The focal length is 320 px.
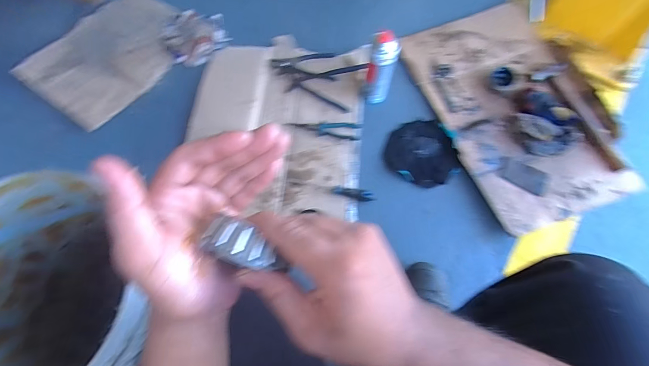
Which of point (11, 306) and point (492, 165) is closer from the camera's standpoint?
point (11, 306)

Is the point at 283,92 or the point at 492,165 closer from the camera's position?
the point at 492,165

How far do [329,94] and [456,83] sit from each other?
36.9cm

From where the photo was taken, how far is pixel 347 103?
3.066ft

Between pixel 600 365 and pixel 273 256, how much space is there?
286mm

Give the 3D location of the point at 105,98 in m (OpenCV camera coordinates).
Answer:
(-0.640, -0.248, 0.943)

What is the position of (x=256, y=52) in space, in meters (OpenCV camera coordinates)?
(-0.212, -0.404, 0.999)

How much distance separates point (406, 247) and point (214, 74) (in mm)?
733

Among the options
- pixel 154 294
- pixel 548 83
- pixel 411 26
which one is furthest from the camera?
pixel 411 26

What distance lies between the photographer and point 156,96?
3.128 feet

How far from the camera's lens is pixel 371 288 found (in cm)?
18.8

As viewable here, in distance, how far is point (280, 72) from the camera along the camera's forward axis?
96.9 centimetres

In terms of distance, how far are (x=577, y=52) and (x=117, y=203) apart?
1284mm

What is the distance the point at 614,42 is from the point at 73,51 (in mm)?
1641

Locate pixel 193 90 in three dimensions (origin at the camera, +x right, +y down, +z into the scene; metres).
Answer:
(-0.383, -0.269, 0.942)

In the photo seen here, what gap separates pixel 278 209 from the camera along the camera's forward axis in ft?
2.673

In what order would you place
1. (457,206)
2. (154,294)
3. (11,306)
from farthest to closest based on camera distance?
(457,206)
(11,306)
(154,294)

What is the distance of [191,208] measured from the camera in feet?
0.758

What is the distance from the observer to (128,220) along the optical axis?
0.188 m

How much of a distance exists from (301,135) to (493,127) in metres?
0.541

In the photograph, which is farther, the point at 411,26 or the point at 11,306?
the point at 411,26

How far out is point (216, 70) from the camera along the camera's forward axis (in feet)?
3.179

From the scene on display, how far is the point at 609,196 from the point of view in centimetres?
82.2
